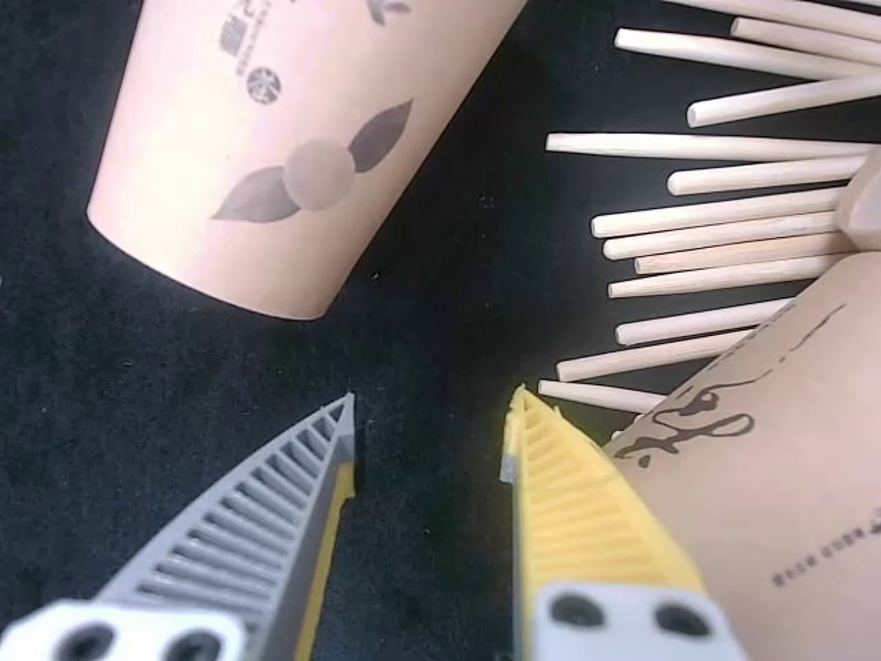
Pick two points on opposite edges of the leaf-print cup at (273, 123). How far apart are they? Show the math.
Physical size ≈ 5.6 cm
Endpoints: (123, 83), (418, 163)
Size in pixels = √((418 - 123)² + (163 - 83)²) = 306 px
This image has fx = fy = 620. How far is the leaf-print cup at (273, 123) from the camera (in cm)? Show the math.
Distance from the camera = focal length · physical size / size in pixels = 620 · 5.6 / 306 = 11.3 cm
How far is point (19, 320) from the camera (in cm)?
16.8
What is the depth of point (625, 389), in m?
0.17
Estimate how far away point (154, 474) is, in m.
0.17
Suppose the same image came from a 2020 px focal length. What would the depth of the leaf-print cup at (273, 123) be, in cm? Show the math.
Distance from the camera = focal length · physical size / size in pixels = 2020 · 5.6 / 306 = 37.0 cm
